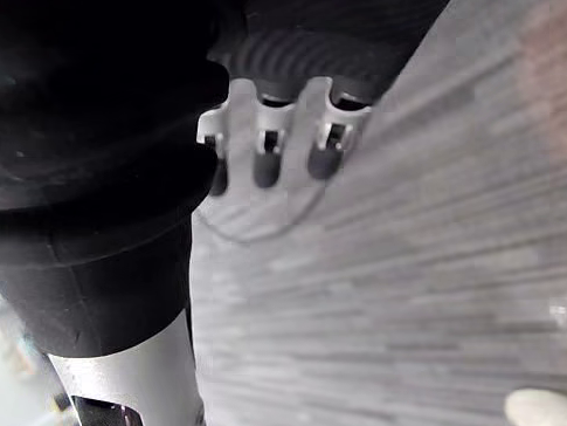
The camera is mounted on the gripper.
straight-line distance pixel [433, 412] to pixel [226, 35] (metres):
1.053
Euclidean distance pixel [298, 226] to pixel [547, 224] (metres):
0.491
pixel [387, 45] depth (metres):
0.077
